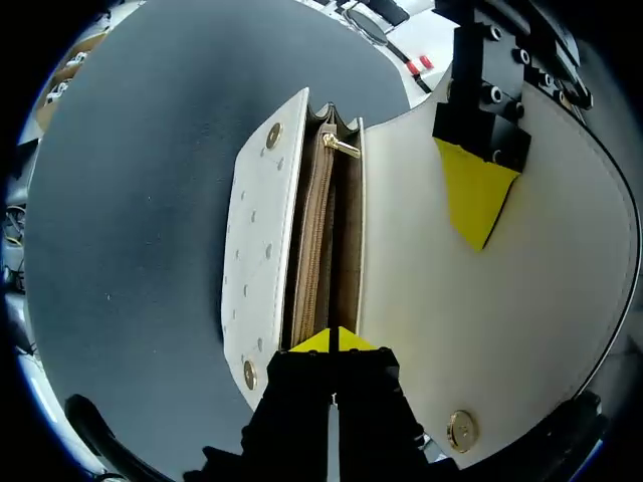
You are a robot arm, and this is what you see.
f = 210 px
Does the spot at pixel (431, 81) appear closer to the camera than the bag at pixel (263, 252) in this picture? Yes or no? No.
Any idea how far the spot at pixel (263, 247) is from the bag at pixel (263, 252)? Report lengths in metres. Roughly 0.003 m.
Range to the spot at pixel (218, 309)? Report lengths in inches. 7.1 in or so.
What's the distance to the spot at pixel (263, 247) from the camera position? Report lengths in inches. The spot at pixel (263, 247) sits about 4.6 in away.
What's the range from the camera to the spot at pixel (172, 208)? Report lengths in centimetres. I'd say 15.2 cm.
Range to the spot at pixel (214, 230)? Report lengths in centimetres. The depth is 18.1 cm.
